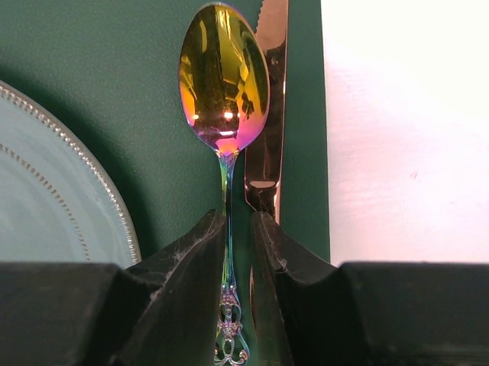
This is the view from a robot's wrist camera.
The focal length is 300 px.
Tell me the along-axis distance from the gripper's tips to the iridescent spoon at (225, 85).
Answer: About 3.3 centimetres, forward only.
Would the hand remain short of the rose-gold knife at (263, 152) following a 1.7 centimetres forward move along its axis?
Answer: yes
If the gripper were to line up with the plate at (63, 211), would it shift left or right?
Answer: Left, as far as I can tell.
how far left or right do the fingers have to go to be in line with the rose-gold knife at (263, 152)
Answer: It's 1.4 centimetres right.
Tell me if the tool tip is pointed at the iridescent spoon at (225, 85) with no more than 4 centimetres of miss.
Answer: no
